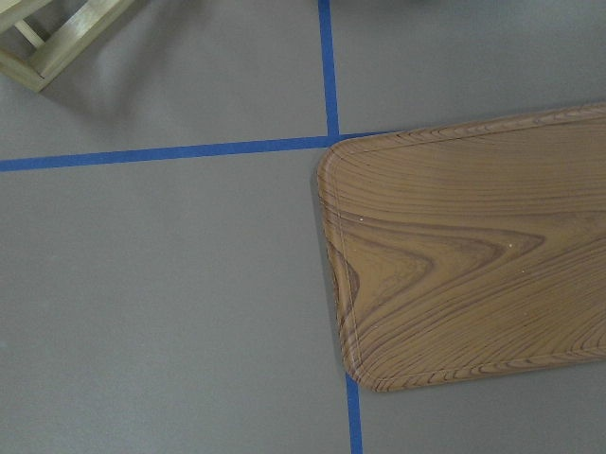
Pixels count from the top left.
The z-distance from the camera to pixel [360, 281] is 37.2 cm.
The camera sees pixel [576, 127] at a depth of 37.2 cm.
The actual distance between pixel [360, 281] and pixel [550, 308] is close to 16.2 cm.
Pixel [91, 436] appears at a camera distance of 38.3 cm.
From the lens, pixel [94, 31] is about 37.6 cm away.
